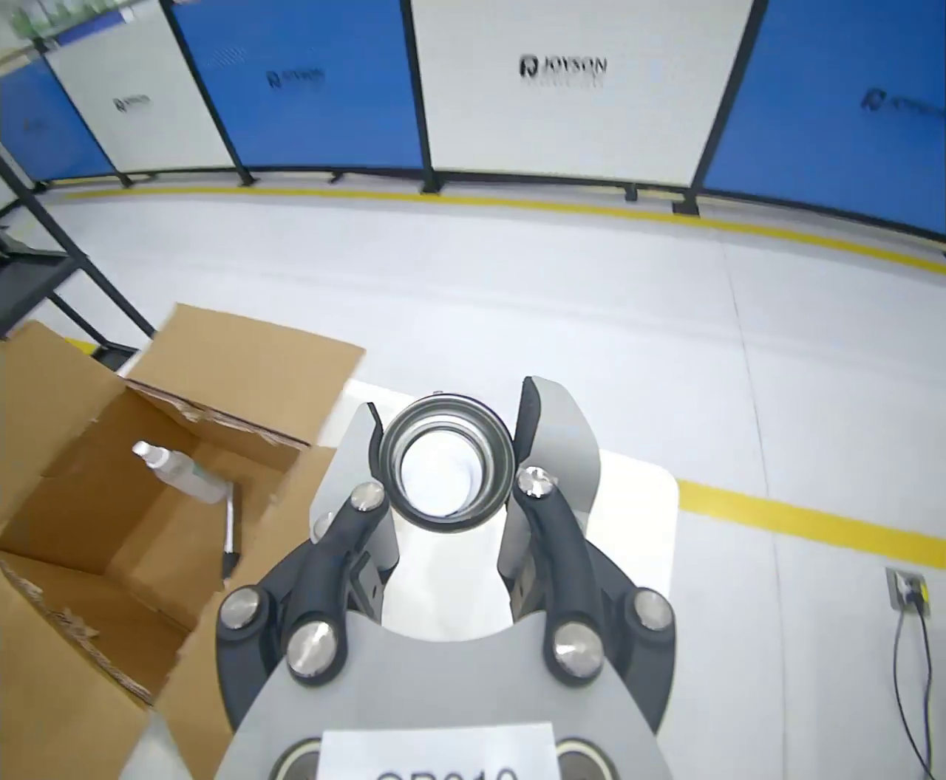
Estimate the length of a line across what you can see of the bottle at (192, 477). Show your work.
Physical size ≈ 12.9 cm
Edges: (134, 446), (226, 496)
Size in pixels = √((226 − 134)² + (496 − 446)²) = 105 px
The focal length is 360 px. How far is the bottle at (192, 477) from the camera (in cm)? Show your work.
Distance = focal length × physical size ÷ size in pixels = 360 × 12.9 ÷ 105 = 44.2 cm
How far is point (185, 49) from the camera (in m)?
1.901
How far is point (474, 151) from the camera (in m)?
2.032
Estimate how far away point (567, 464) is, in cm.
9.9
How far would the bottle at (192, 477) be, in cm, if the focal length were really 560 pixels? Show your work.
Distance = focal length × physical size ÷ size in pixels = 560 × 12.9 ÷ 105 = 68.8 cm
